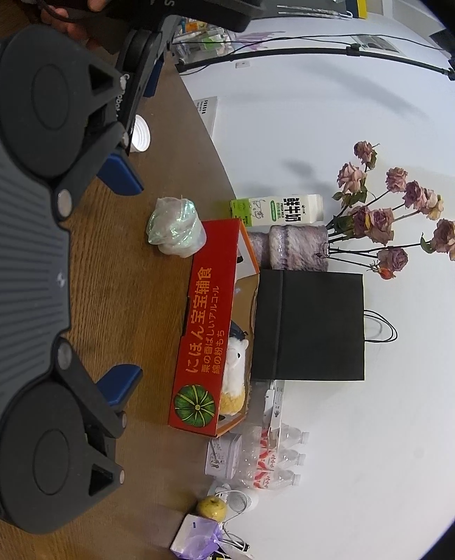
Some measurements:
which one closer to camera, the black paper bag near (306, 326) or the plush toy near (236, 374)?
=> plush toy
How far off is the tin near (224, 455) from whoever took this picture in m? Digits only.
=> 0.480
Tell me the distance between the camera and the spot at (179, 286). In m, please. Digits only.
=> 0.369
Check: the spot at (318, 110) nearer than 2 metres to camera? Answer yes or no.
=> yes
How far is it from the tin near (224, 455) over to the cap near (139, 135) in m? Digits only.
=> 0.601
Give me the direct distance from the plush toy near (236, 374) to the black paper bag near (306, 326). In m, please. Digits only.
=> 0.273
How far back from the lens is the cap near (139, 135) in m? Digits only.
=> 0.233
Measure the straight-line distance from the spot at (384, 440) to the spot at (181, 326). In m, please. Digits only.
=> 0.637
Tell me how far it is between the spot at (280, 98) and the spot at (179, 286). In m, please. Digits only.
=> 1.117
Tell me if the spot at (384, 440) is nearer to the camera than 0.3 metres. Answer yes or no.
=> no
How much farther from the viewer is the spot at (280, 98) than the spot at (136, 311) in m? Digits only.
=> 0.689
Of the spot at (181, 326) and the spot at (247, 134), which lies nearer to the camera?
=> spot at (181, 326)
